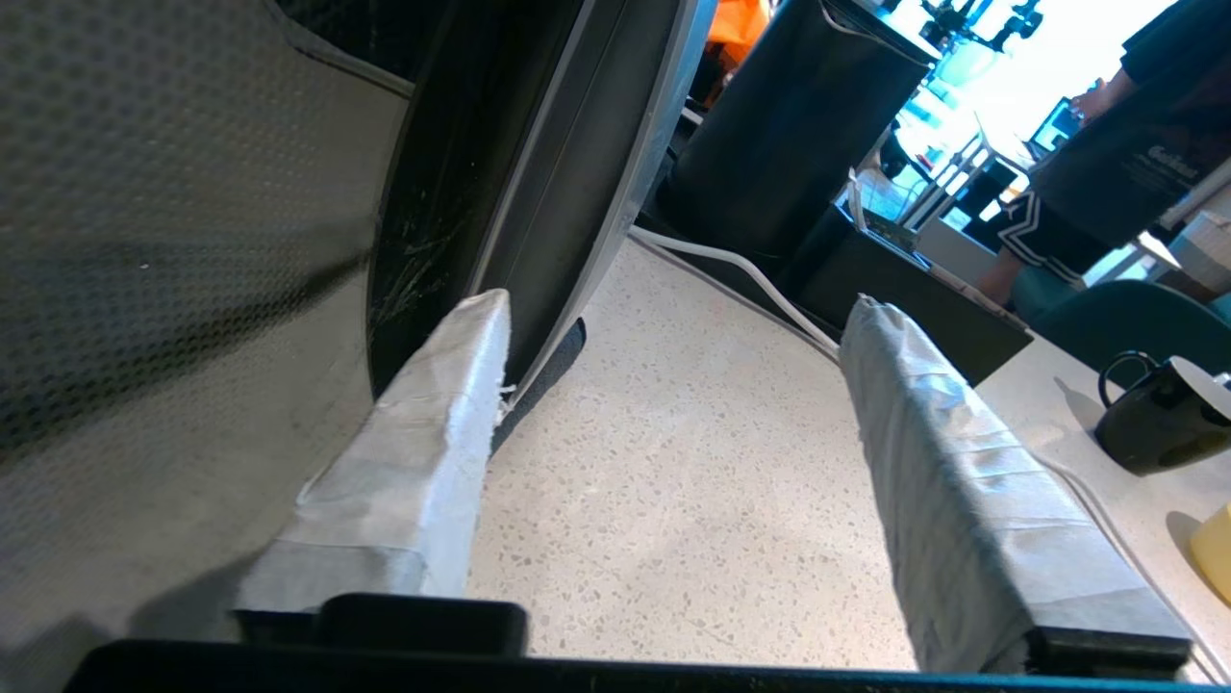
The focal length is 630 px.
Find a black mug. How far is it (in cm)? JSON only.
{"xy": [1164, 415], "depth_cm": 56.6}
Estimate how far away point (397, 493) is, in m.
0.079
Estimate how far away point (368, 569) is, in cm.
7.0
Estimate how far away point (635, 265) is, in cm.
48.7
